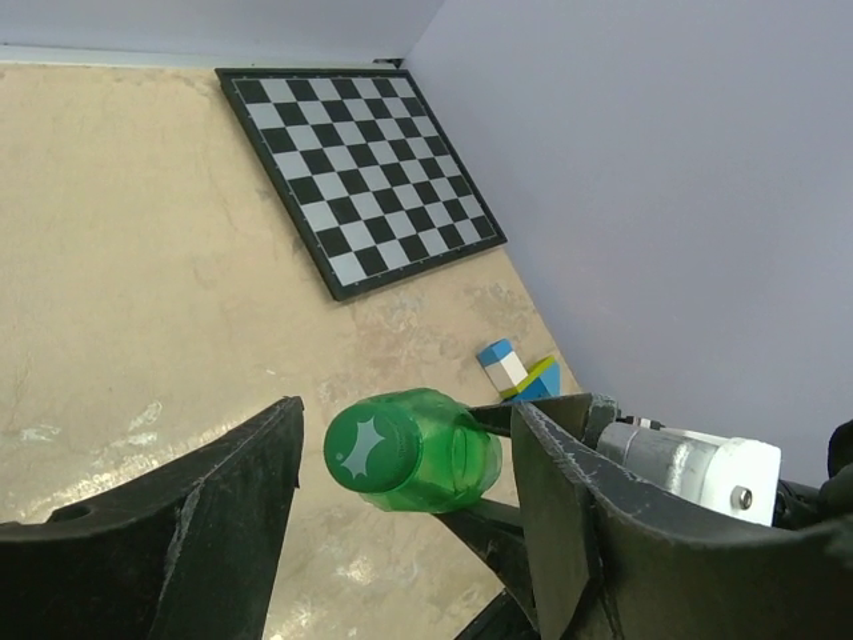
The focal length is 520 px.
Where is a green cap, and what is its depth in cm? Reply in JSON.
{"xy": [371, 447], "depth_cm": 17.1}
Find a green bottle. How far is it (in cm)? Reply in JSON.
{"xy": [409, 450], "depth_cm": 17.4}
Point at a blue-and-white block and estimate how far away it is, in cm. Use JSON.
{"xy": [499, 359], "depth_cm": 66.1}
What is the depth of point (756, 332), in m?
0.611
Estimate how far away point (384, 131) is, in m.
0.724
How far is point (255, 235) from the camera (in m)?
0.571
